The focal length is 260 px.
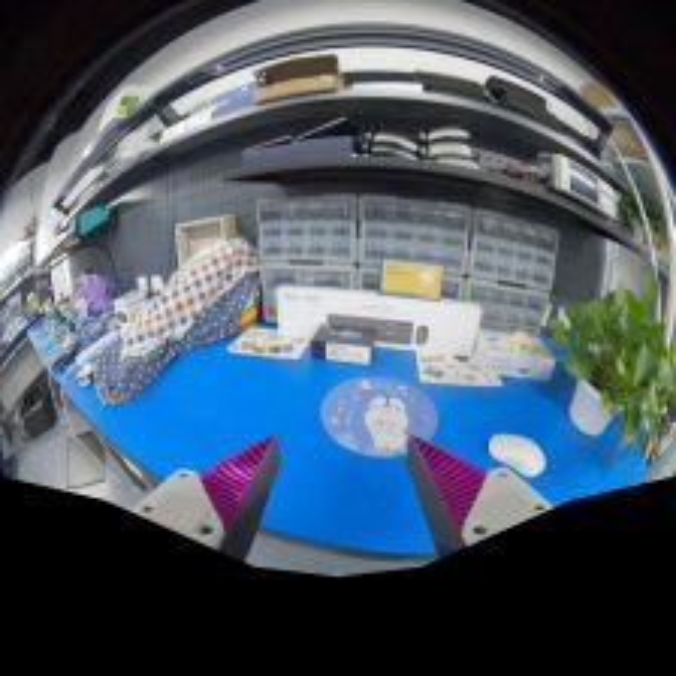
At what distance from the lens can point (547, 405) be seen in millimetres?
437

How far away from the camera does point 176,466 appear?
0.323 meters

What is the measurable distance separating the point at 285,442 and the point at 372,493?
0.164 m

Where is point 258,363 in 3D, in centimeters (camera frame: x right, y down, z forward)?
(-19.3, 6.3, 60.9)

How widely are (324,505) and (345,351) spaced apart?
36.2 cm

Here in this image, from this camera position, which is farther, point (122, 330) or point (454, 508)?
point (122, 330)

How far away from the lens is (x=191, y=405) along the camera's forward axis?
0.460 metres

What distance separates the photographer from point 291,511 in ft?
0.935

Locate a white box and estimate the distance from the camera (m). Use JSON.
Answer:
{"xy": [357, 312], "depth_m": 0.655}

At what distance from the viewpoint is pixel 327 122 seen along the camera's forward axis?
2.110ft

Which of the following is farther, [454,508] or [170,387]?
[170,387]

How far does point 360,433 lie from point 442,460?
1.028ft

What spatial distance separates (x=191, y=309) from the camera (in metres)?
0.637

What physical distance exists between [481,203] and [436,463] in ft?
2.637

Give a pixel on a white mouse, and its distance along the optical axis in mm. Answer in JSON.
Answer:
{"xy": [520, 457], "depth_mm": 310}

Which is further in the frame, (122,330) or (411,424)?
(122,330)

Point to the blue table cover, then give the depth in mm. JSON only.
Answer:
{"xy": [212, 408], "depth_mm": 458}

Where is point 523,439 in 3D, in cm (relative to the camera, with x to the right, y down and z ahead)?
(31.2, 17.2, 33.8)

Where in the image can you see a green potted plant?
(626, 363)

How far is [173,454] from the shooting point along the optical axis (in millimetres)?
345

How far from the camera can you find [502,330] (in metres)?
0.650
